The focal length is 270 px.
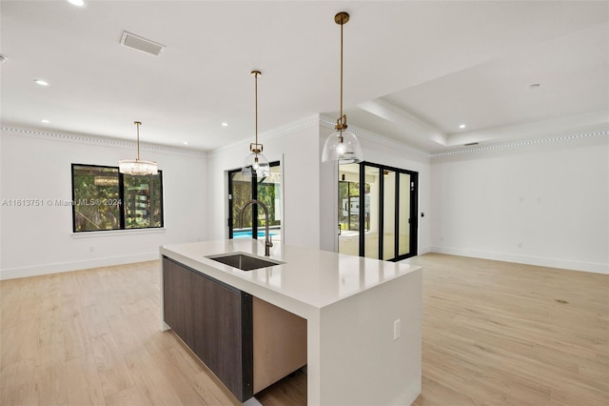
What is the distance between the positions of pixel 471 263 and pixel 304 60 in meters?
5.51

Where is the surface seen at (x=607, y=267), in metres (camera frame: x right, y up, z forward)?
(5.49, -1.16, 4.92)

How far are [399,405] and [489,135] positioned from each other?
5.82 meters

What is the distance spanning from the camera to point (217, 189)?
676cm

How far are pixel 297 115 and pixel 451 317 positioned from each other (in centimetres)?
341

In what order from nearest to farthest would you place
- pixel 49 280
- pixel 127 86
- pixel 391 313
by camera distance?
pixel 391 313 → pixel 127 86 → pixel 49 280

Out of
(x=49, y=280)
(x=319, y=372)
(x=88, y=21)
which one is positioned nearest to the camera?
(x=319, y=372)

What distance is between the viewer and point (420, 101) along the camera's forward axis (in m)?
4.19

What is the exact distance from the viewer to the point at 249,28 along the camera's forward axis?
2.13 m

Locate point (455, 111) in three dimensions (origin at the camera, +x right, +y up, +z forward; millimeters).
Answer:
(2582, 1555, 4648)

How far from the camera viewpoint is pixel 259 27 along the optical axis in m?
2.12

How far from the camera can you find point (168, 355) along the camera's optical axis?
240 cm

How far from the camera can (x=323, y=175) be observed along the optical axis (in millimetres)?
4168

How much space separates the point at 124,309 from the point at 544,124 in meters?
7.50

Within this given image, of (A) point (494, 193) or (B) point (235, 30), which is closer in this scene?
(B) point (235, 30)

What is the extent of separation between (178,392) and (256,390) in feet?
2.05

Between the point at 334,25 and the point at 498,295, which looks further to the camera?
the point at 498,295

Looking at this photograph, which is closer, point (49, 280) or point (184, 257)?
point (184, 257)

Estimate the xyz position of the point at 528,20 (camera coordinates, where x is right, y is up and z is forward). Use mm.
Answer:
(1678, 1364, 2033)

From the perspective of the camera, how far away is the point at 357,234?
16.5 ft

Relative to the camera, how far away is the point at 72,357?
237cm

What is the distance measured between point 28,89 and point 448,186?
793 centimetres

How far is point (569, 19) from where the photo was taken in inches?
79.5
